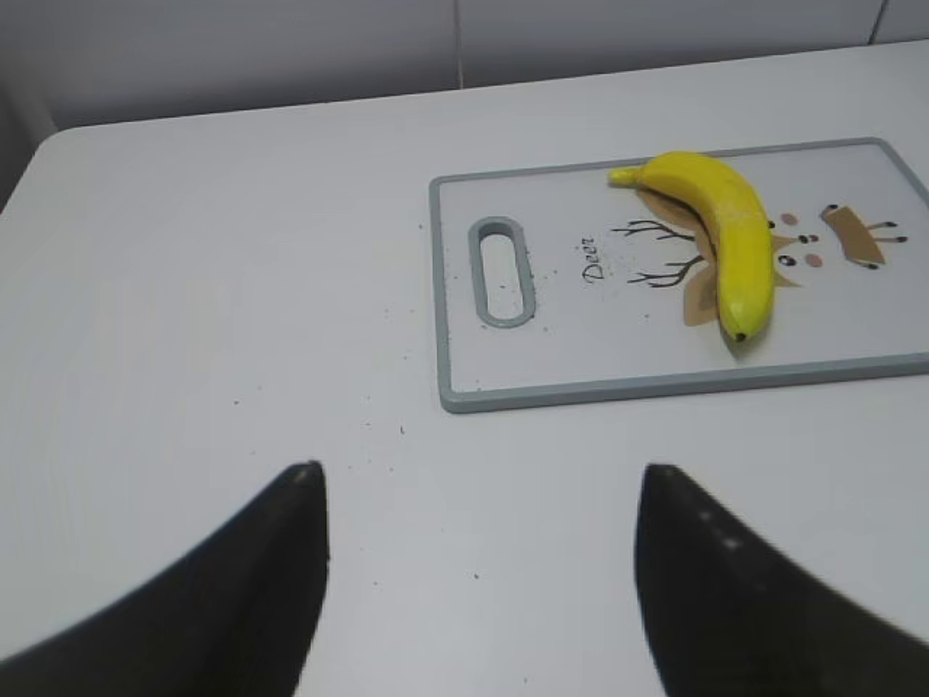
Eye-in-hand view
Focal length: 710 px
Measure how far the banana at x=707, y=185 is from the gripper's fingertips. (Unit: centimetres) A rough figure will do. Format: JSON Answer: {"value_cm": 43}
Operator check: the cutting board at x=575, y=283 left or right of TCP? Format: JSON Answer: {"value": "right"}
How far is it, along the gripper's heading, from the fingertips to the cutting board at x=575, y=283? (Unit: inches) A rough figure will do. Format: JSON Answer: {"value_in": 14}
